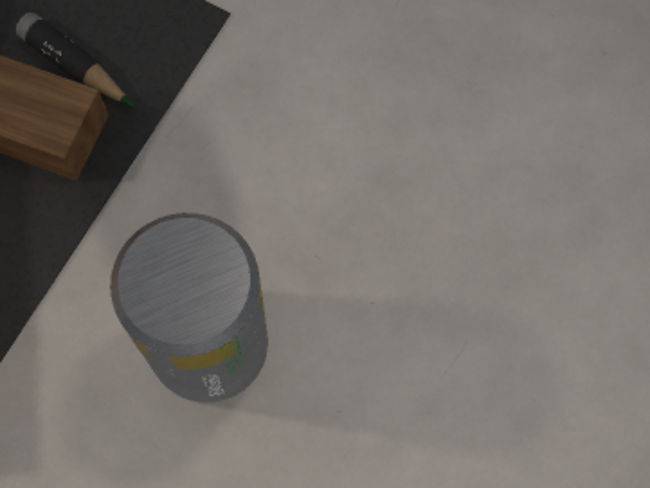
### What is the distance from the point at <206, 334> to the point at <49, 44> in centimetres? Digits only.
25

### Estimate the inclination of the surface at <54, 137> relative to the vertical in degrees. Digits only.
90

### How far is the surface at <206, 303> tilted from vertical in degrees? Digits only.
90

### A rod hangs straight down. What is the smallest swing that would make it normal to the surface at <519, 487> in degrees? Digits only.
0

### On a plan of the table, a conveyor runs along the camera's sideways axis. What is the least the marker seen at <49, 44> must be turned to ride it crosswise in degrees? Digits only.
55

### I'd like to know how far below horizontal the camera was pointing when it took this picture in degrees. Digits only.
71

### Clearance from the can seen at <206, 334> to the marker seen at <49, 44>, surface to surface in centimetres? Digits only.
11

